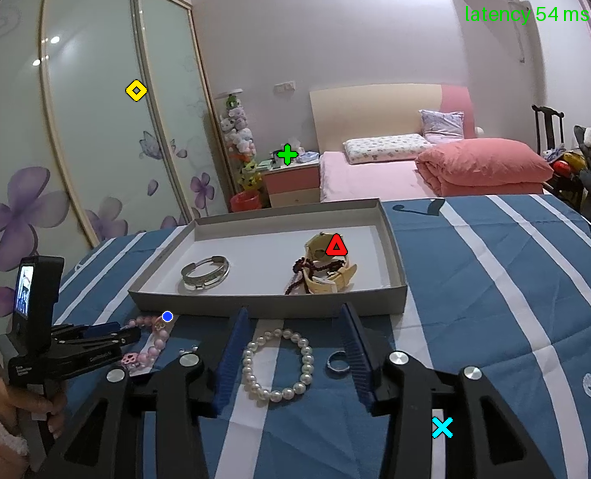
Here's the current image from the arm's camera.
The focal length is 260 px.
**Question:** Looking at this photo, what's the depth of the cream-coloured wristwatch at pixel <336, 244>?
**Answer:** The camera is 0.300 m from the cream-coloured wristwatch at pixel <336, 244>.

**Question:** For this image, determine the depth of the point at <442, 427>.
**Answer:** It's 0.116 m away.

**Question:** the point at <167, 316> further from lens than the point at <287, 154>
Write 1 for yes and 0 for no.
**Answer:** 0

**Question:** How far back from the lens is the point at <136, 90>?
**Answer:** 1.118 m.

